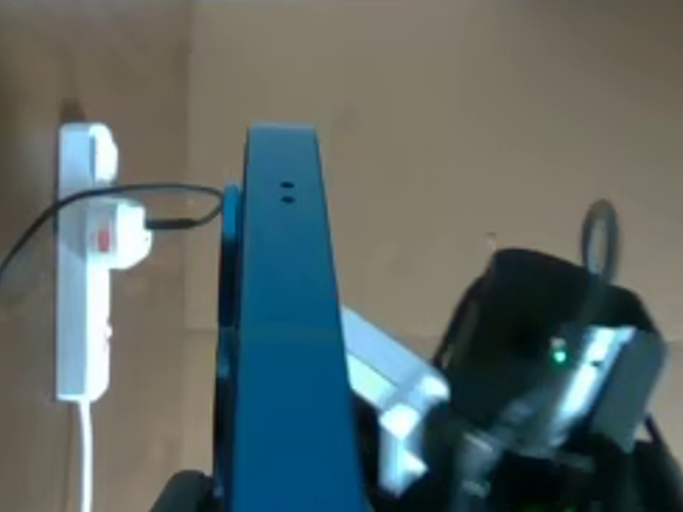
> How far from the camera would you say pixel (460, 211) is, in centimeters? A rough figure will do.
105 cm.
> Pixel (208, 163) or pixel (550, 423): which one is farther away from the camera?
Pixel (208, 163).
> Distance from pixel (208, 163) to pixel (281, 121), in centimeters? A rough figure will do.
10 cm.
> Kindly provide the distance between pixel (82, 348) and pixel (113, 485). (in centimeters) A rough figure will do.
20 cm.
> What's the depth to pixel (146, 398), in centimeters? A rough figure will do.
92 cm.
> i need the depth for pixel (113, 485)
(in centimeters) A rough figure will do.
80 cm.
